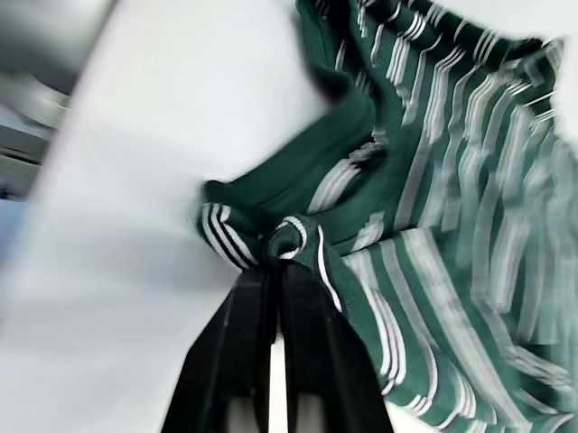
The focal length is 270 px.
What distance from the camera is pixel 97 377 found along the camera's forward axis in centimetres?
11.0

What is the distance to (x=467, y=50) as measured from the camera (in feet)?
0.73

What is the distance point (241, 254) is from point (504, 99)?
26.6 centimetres

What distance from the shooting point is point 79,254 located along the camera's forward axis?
113 mm

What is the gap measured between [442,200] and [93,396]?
21.0cm

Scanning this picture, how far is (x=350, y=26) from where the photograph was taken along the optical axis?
17.7cm

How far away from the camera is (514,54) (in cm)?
23.9

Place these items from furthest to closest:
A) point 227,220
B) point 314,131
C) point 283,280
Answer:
point 314,131 > point 227,220 > point 283,280

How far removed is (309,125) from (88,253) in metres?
0.13

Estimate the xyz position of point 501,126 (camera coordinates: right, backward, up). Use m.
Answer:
(0.173, -0.219, 0.089)

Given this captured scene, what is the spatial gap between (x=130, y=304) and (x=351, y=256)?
10.4 centimetres

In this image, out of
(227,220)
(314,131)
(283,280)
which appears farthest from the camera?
(314,131)

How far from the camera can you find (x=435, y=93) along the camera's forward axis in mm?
201

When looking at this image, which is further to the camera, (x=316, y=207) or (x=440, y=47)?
(x=440, y=47)

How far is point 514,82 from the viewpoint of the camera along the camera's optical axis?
24.2 centimetres

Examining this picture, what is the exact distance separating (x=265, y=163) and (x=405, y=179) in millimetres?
89

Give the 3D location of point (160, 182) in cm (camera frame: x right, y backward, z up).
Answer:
(-5.8, -12.7, 2.5)

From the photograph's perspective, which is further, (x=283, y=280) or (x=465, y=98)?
(x=465, y=98)

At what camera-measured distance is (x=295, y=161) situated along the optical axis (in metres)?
0.15

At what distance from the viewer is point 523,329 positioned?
0.609 feet

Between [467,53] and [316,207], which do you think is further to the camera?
[467,53]

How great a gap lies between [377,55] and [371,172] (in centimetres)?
8.9

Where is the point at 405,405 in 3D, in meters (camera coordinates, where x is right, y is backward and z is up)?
(0.059, -0.134, -0.082)
